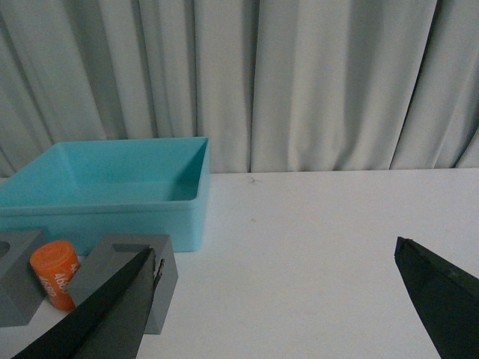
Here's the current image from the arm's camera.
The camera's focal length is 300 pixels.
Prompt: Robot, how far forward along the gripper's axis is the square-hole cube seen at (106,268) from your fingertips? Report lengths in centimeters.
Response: About 17.0 cm.

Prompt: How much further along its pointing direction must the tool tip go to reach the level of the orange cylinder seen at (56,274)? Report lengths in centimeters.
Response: Roughly 17.5 cm ahead of the tips.

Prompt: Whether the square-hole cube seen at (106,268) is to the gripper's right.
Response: No

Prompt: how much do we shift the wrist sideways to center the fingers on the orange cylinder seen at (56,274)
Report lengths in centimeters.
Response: 22.9 cm to the left, roughly.

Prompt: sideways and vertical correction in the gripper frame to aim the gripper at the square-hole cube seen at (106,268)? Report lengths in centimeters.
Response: Go 16.2 cm to the left and 18.6 cm down.

